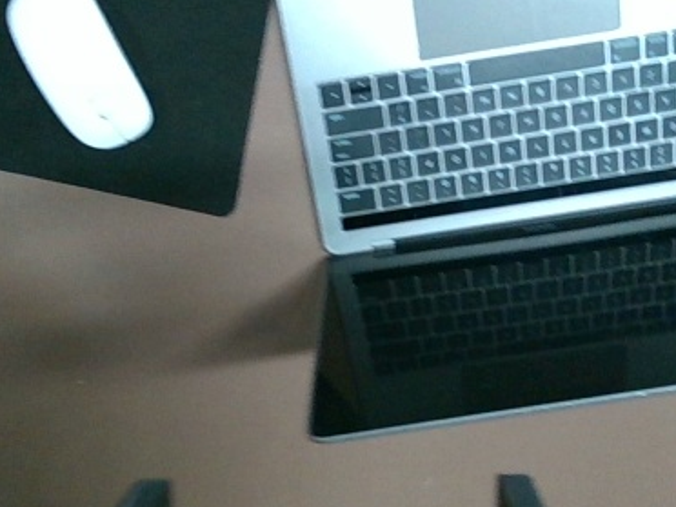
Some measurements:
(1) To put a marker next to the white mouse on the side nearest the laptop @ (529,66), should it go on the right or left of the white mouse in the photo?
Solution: right
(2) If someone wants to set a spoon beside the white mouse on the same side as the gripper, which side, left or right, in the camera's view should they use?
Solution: right
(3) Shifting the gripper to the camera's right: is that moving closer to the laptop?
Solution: yes
